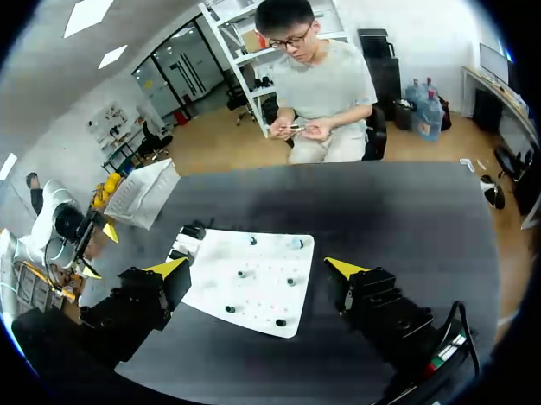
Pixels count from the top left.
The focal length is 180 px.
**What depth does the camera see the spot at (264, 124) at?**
Close to 198.5 centimeters.

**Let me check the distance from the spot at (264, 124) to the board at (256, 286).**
Just about 201.1 centimeters.

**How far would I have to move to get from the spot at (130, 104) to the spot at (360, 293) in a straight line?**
approx 532.9 centimeters

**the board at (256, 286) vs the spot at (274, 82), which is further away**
My answer is the spot at (274, 82).

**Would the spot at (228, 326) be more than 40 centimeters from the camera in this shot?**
No.

